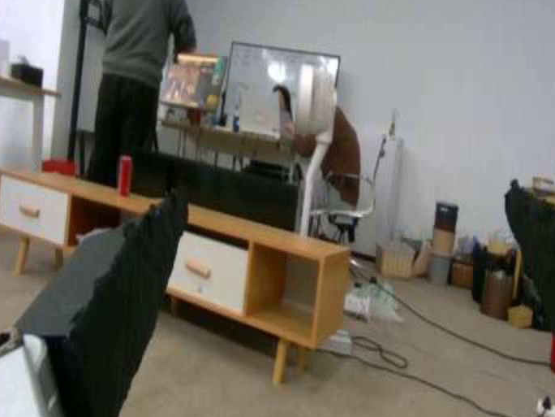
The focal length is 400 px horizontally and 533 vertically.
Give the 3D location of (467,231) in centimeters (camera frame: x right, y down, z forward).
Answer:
(191.4, 16.4, 377.7)

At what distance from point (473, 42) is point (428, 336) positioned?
2.617 metres

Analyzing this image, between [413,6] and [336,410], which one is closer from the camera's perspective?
[336,410]

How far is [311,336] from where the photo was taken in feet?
4.535

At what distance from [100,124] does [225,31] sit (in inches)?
114.17

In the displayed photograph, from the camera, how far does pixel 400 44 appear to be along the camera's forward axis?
13.342 feet

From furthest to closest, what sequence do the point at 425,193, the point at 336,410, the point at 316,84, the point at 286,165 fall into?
the point at 425,193 → the point at 286,165 → the point at 316,84 → the point at 336,410

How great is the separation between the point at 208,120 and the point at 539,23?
10.201 ft

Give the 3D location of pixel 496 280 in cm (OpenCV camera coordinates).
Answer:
(162.0, 39.6, 275.2)

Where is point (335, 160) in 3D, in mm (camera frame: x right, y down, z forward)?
(422, -263, 2775)

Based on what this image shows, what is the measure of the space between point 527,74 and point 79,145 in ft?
13.654

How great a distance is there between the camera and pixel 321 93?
78.00 inches

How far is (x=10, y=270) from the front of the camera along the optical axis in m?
2.041

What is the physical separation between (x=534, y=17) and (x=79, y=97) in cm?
422.1

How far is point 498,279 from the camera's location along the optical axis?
9.020ft

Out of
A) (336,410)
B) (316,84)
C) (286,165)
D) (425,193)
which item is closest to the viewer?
(336,410)

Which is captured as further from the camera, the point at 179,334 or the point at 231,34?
the point at 231,34

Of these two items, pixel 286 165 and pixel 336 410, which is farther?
pixel 286 165

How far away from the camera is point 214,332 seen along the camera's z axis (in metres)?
1.749

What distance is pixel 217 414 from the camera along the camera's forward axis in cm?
122.3

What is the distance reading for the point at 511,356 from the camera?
205.6cm

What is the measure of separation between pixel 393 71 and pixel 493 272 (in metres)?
2.000

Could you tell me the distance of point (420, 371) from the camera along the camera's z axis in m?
1.715
